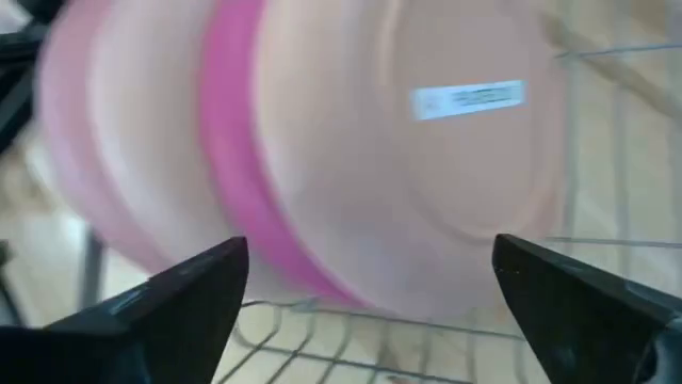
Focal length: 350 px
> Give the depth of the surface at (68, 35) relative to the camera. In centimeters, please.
15 cm
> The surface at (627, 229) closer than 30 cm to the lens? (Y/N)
Y
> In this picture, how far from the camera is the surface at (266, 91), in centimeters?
12 cm
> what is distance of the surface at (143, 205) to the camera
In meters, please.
0.14 m
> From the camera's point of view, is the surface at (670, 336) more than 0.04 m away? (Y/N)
Y
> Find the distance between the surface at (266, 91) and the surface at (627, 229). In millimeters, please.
235 mm
